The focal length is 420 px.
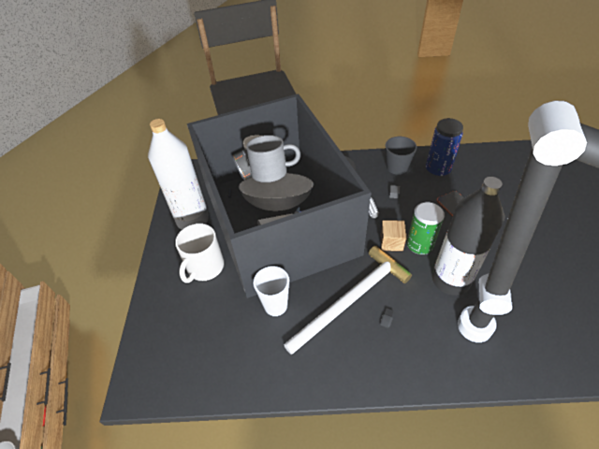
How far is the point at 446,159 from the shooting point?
3.716 ft

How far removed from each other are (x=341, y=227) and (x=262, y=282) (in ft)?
0.680

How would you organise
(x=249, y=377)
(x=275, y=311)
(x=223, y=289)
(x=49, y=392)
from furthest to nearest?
1. (x=49, y=392)
2. (x=223, y=289)
3. (x=275, y=311)
4. (x=249, y=377)

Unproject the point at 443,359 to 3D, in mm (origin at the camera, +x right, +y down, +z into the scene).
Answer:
(292, 275, 847)

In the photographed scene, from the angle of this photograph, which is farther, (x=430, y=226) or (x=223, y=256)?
(x=223, y=256)

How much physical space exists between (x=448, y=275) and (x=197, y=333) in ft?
1.831

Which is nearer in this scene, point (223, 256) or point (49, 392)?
point (223, 256)

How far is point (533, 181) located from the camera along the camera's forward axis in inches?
21.55

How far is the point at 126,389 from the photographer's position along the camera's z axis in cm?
83.7

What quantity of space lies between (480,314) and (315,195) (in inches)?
20.80

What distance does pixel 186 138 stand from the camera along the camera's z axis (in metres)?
2.789

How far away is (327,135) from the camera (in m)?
0.980

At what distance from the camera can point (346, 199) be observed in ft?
2.768

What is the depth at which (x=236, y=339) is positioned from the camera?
896 mm

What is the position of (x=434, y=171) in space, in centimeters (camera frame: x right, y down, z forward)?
(38.2, -14.9, 117.5)

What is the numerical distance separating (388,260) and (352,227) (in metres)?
0.135

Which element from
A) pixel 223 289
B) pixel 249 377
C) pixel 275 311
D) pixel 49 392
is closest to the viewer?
pixel 249 377

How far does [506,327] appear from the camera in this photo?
34.81 inches

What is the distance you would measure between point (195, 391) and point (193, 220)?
16.74 inches

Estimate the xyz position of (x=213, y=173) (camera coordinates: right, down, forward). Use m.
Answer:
(-0.240, -0.143, 1.166)

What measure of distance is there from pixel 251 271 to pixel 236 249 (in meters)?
0.092

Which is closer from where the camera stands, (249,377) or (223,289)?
(249,377)

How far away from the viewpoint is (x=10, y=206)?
2.455 metres
